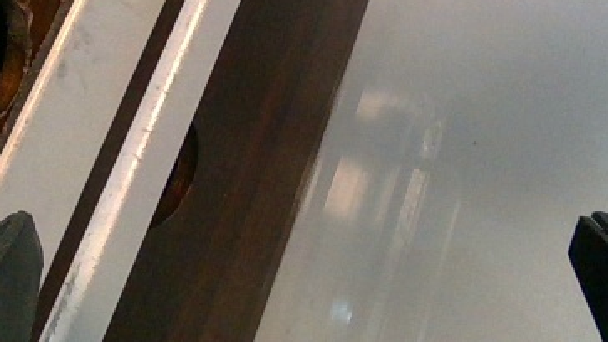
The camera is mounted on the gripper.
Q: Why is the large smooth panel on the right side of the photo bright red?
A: It isn't red; the large panel on the right is a pale greyish white.
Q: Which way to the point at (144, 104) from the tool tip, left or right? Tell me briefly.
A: Should be left.
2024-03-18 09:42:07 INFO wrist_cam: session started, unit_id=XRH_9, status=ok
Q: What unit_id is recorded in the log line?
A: XRH_9
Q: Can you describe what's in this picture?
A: A close view of dark brown wood-like surfaces and pale flat panels running diagonally, with rounded openings on the left and dark gripper fingers at both sides.
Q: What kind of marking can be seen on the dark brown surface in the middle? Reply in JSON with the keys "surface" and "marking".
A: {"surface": "dark brown", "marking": "wood grain streaks"}
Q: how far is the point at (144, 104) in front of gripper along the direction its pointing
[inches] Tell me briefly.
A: The point at (144, 104): 2.2 in.
